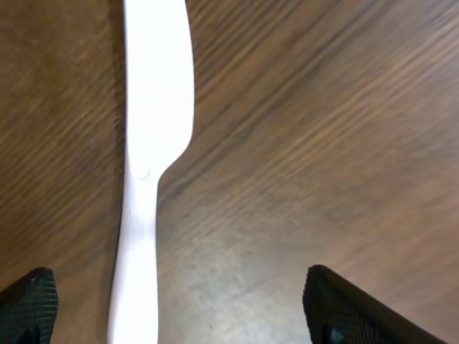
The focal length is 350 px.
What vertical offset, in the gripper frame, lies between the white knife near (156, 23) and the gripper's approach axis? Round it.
6 cm up
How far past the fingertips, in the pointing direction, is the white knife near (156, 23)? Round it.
4 cm
